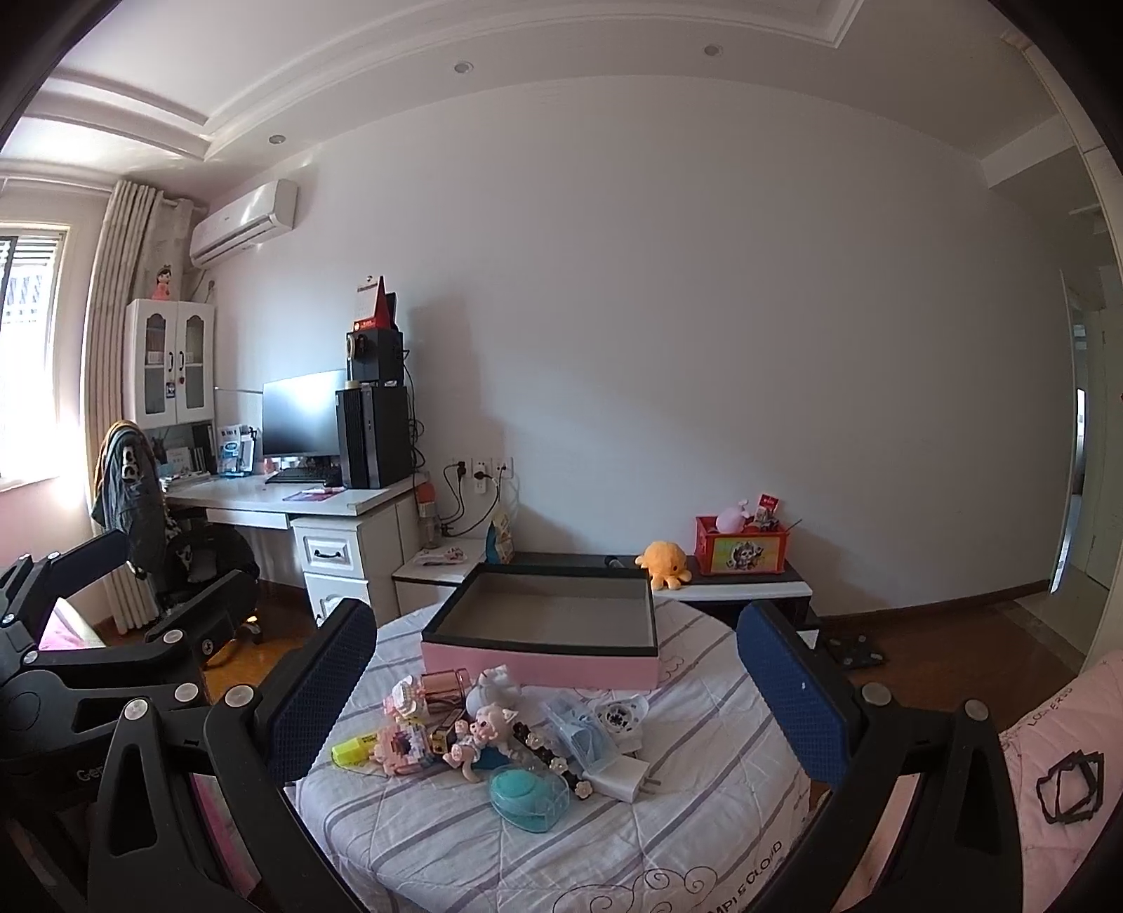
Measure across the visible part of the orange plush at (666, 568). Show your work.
True size ~ 17.4 cm
Edge pixels: (651, 544), (679, 587)
Size in pixels = sqrt((679 - 651)**2 + (587 - 544)**2) = 51 px
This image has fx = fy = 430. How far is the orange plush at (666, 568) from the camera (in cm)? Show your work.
Depth = focal length * true size / size in pixels = 430 * 17.4 / 51 = 146.7 cm
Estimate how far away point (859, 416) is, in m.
1.447
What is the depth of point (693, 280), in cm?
147.6
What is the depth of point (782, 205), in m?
1.350
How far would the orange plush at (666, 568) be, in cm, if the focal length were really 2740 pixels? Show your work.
Depth = focal length * true size / size in pixels = 2740 * 17.4 / 51 = 934.8 cm
